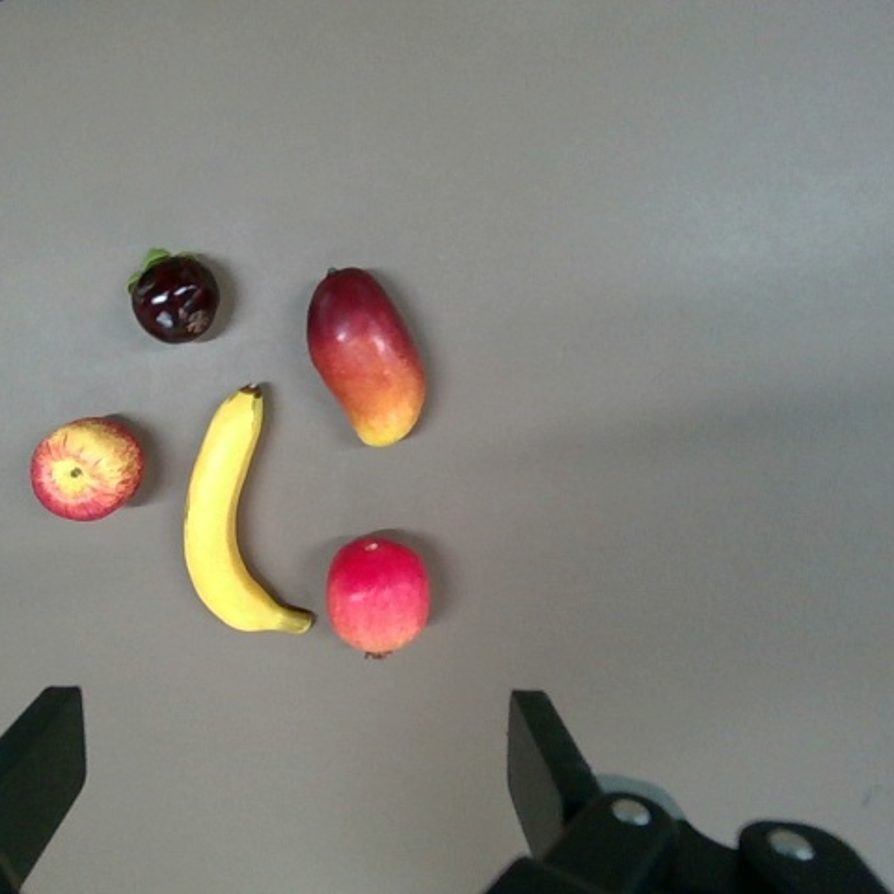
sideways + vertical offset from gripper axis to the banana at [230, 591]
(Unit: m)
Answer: left by 0.073 and down by 0.071
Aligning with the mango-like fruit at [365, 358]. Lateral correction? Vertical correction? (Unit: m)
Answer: right by 0.026 and up by 0.098
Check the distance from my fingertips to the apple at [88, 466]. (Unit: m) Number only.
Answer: 0.376
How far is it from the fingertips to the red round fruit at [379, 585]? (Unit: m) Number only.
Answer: 0.326
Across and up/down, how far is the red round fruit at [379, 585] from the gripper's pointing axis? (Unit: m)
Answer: right by 0.035 and down by 0.054
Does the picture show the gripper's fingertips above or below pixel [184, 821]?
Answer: above
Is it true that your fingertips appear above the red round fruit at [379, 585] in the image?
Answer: no
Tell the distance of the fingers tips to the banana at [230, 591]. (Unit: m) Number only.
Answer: 0.379
